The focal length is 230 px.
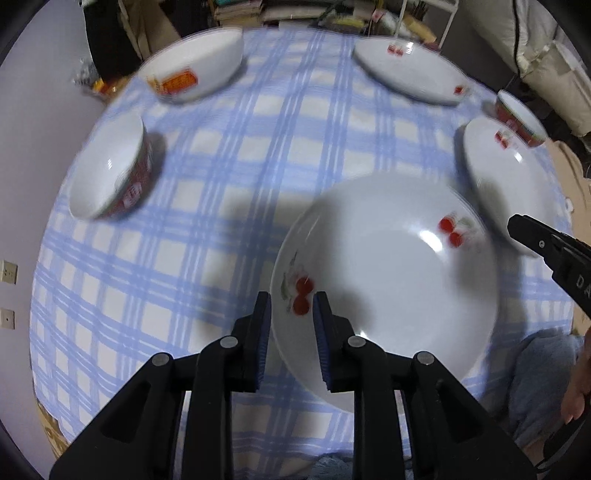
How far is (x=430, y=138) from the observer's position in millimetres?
206

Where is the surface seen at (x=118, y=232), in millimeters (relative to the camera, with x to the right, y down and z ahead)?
(-180, -8, 186)

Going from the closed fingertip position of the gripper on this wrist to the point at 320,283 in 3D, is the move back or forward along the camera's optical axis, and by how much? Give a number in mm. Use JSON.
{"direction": "forward", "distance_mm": 31}

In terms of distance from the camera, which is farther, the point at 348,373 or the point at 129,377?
the point at 129,377

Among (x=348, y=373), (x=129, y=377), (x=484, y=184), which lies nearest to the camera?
(x=348, y=373)

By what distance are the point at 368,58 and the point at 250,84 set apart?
0.173 meters

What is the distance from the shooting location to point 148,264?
176mm

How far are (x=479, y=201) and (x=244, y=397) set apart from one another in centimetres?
28.4

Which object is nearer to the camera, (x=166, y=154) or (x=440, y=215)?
(x=440, y=215)

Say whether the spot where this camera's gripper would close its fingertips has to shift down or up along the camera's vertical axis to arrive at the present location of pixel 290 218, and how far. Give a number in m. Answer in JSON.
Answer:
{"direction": "up", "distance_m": 0.052}

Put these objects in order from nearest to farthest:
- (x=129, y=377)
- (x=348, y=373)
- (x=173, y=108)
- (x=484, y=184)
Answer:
(x=348, y=373), (x=129, y=377), (x=484, y=184), (x=173, y=108)

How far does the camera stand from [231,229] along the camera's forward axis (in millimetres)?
184

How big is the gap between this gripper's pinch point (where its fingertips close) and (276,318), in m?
0.018

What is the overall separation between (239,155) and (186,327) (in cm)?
16.1

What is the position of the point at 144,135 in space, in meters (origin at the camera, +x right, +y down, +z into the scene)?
(-0.130, -0.092, 0.154)

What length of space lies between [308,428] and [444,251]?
18.6 cm

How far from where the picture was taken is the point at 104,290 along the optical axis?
0.555 feet

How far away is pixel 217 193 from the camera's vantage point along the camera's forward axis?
0.193 m

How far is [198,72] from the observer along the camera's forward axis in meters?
0.171

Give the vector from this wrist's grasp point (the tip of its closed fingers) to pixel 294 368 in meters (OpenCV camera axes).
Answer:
(0.001, 0.045, -0.004)

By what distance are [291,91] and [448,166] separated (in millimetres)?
197

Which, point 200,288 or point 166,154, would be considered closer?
point 200,288

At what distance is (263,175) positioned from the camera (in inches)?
7.70

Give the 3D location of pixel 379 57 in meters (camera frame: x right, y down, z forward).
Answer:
(0.141, -0.295, 0.260)

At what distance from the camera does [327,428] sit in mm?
134

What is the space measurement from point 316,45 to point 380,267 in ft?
1.144

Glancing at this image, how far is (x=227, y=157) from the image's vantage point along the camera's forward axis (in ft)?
0.661
